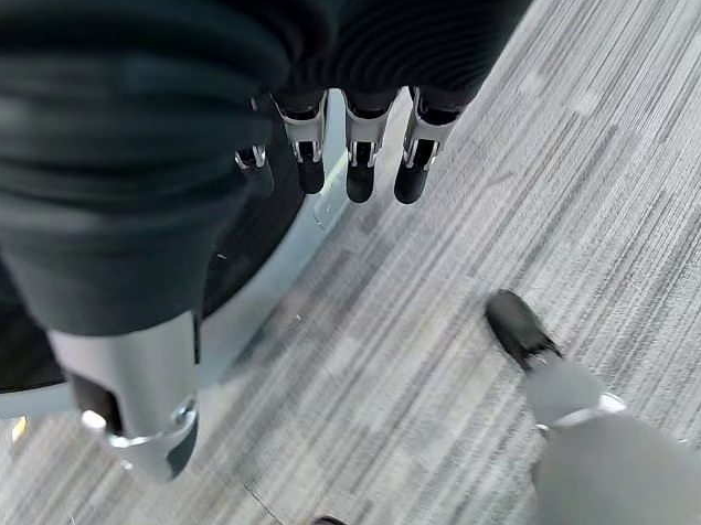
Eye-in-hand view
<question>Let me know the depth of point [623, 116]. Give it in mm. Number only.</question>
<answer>640</answer>
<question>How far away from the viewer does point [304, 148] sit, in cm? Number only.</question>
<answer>16.0</answer>
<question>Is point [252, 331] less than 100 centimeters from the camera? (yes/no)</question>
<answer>yes</answer>
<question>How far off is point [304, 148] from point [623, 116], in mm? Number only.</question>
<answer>720</answer>
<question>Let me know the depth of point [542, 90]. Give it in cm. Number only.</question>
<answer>66.9</answer>
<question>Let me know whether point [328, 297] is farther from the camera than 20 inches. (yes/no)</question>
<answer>yes</answer>
